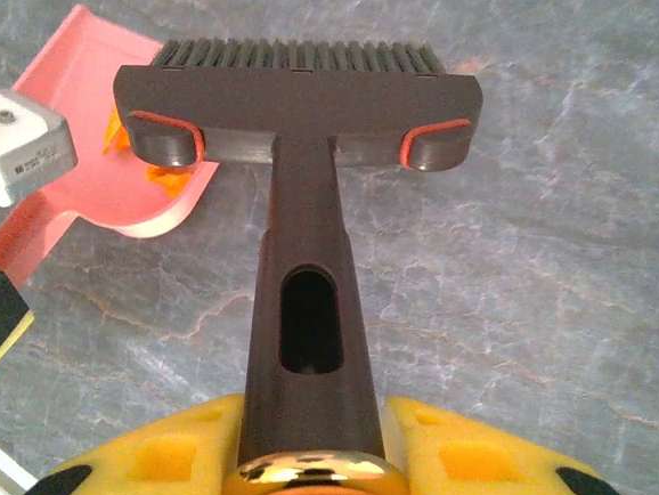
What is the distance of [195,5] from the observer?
0.956 ft

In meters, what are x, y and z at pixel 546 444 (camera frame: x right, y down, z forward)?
(0.122, 0.111, 0.250)

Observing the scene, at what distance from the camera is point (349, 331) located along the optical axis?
8.5 centimetres

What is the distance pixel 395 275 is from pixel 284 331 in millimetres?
185

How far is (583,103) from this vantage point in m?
0.265

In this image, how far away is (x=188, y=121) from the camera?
0.480ft

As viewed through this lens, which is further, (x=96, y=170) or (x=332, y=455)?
(x=96, y=170)

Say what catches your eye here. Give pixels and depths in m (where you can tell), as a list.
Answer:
- table [522,267]: 0.259 m
- pink dustpan [82,169]
- brush [301,89]: 0.160 m

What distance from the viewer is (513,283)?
0.850 ft

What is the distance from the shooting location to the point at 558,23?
271 millimetres

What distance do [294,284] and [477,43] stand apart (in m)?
0.244

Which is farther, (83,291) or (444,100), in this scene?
(83,291)

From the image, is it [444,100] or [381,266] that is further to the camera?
[381,266]

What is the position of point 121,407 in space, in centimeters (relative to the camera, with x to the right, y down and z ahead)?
(-12.9, 9.9, 27.1)

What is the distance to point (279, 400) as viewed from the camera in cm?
7.2

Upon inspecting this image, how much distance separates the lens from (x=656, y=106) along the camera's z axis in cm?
26.2

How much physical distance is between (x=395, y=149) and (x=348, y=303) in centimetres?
7.9

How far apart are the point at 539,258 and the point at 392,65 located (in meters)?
0.149
